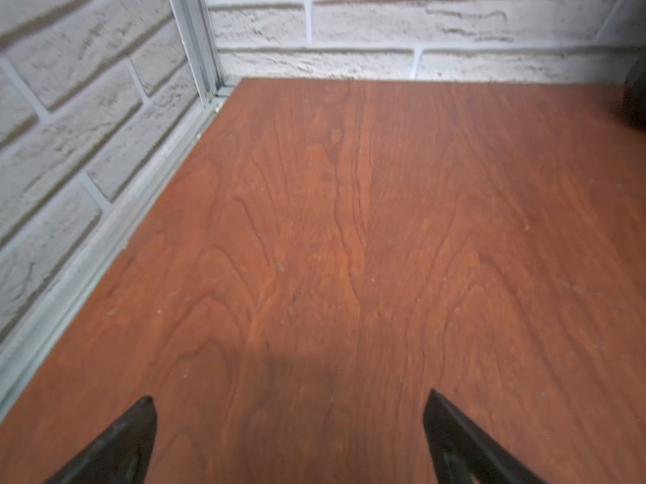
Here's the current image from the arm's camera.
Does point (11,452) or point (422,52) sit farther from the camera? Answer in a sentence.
I'd go with point (422,52).
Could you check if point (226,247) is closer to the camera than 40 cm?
yes
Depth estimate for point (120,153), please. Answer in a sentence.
I'd estimate 27.9 cm.
